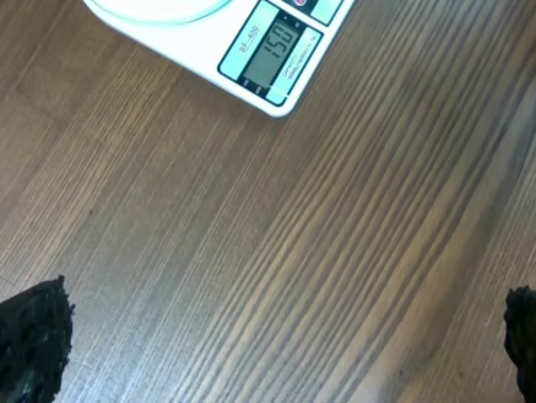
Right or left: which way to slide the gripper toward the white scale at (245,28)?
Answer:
Left.
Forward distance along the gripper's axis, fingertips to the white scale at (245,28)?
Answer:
~27.8 cm.
